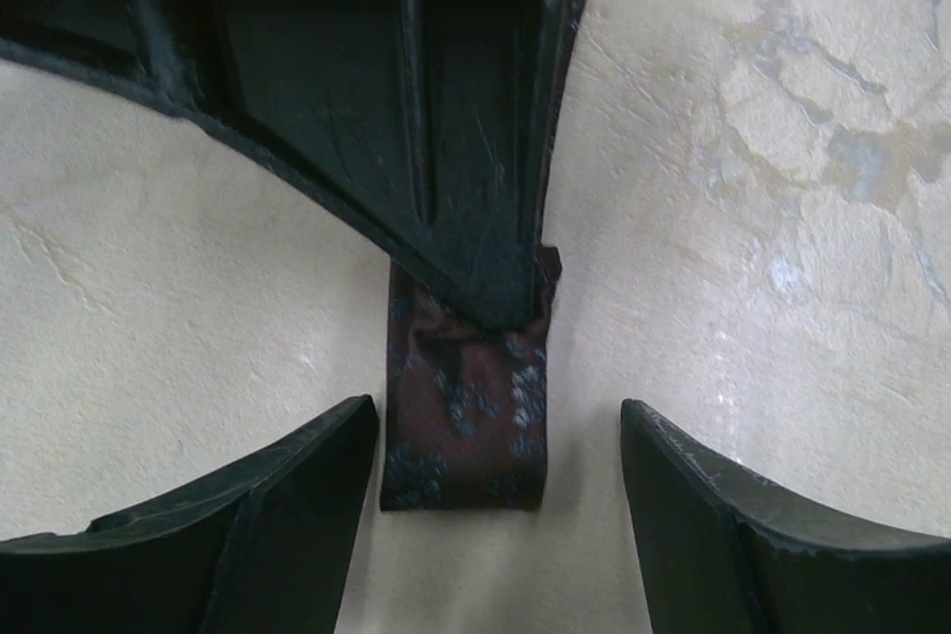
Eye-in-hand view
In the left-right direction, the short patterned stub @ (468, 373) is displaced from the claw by 0.6 cm to the left.
